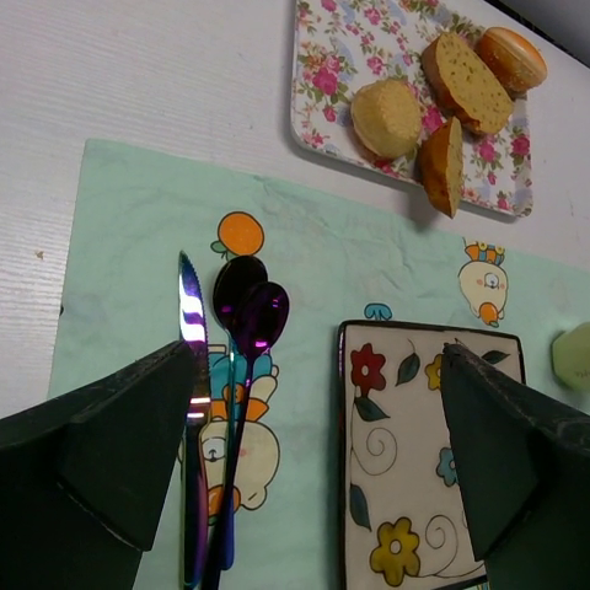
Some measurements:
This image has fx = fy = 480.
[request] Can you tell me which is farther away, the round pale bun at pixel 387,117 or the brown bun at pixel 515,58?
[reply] brown bun
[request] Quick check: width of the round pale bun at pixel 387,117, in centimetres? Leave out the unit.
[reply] 6.1
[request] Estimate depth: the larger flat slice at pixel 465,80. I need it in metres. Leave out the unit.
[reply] 0.482
